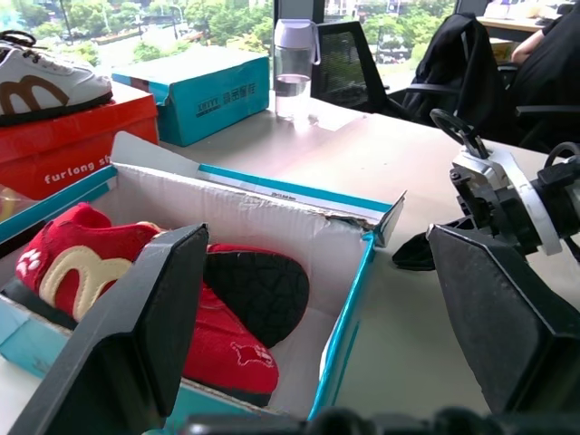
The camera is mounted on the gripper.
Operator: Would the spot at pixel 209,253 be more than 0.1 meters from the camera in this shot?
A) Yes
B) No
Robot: A)
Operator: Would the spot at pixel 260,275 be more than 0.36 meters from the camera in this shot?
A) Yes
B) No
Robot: B)
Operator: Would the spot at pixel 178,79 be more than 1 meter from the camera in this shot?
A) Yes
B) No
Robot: B)
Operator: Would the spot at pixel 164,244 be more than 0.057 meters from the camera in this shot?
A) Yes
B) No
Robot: A)
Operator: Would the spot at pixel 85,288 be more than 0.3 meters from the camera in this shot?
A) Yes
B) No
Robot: B)
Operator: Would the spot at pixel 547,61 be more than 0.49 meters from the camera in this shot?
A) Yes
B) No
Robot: A)
